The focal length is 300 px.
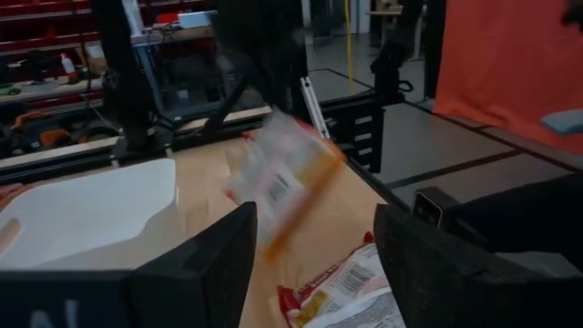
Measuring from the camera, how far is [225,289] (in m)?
0.070

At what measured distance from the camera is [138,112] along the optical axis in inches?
23.45

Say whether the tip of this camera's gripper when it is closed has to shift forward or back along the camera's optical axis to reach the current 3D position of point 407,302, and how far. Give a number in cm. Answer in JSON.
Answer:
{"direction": "back", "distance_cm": 2.7}

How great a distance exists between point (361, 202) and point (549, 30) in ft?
8.250

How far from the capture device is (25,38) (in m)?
3.198

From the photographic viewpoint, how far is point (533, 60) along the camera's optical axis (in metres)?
2.163

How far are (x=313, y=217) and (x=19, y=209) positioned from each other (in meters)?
0.373

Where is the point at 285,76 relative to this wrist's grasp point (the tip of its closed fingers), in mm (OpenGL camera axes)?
(-19, 118, -214)

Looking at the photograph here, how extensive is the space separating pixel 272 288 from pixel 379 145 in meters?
0.580

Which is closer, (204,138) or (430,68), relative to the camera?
(204,138)

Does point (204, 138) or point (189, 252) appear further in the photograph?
point (204, 138)

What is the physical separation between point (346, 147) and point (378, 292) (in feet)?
1.158

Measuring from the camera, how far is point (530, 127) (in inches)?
92.19

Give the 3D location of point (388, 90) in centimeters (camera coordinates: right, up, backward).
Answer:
(24.7, 19.8, -76.4)

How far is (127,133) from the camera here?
61.0 cm

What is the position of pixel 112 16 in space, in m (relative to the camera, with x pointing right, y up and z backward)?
(-0.303, 0.251, -0.488)

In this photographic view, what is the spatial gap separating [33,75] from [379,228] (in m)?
3.502

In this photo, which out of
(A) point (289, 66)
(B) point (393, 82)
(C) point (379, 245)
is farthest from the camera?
(B) point (393, 82)

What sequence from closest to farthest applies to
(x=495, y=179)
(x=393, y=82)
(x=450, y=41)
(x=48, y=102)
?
(x=393, y=82) → (x=495, y=179) → (x=48, y=102) → (x=450, y=41)

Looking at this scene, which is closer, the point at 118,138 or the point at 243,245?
the point at 243,245

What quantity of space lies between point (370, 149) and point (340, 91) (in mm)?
3165

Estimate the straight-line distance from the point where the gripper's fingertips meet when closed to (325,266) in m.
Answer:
0.240

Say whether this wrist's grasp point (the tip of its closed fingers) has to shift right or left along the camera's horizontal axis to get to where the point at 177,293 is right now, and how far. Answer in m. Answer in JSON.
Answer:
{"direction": "left", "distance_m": 0.028}

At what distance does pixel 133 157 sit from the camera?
61.4 cm

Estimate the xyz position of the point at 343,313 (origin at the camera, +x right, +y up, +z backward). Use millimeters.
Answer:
(40, -118, -235)

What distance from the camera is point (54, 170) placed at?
1.952 ft

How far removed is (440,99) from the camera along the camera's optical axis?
3.046 meters
